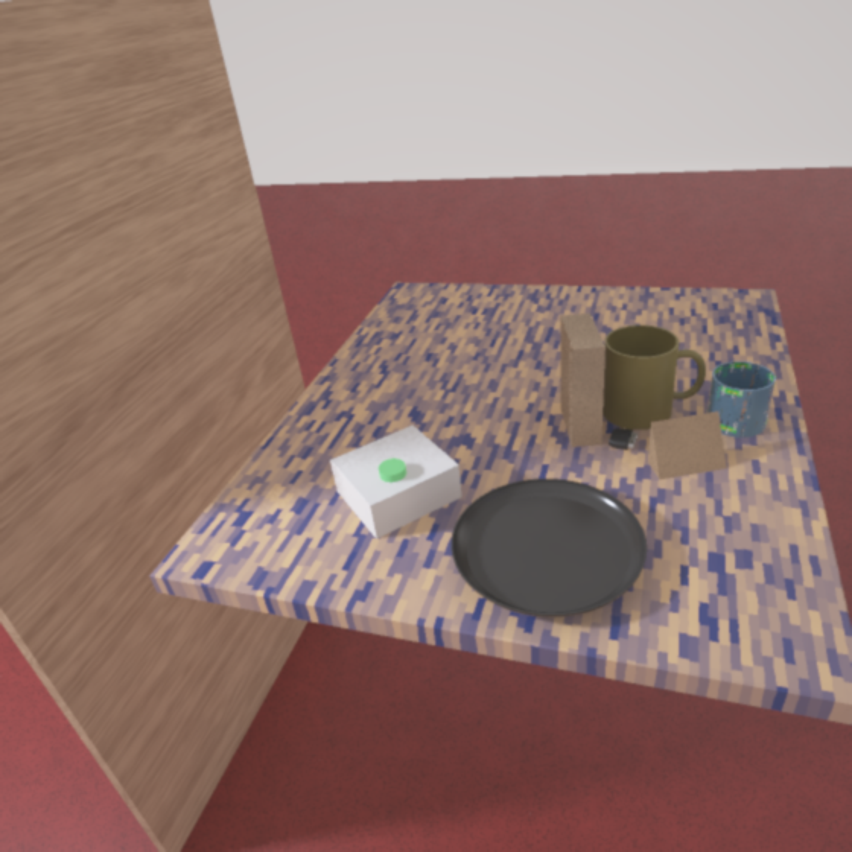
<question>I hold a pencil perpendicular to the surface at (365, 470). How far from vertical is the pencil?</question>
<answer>0 degrees</answer>
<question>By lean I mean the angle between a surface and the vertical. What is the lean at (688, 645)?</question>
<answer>90 degrees</answer>
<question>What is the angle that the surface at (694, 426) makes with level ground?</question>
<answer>59 degrees</answer>
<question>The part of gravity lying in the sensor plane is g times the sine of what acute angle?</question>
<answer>56 degrees</answer>
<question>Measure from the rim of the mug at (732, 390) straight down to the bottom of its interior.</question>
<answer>0.063m</answer>
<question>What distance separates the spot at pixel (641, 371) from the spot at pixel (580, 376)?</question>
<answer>0.085m</answer>
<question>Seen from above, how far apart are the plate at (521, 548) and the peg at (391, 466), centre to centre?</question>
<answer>0.187m</answer>
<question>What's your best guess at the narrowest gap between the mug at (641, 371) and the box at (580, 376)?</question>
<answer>0.016m</answer>
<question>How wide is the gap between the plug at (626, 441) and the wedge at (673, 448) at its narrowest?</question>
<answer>0.026m</answer>
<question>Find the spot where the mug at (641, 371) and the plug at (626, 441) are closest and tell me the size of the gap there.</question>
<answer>0.014m</answer>
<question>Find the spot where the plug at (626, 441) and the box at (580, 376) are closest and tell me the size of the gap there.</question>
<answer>0.009m</answer>
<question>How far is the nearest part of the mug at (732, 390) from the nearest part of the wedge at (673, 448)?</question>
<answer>0.040m</answer>
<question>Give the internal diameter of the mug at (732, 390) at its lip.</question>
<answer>0.067m</answer>
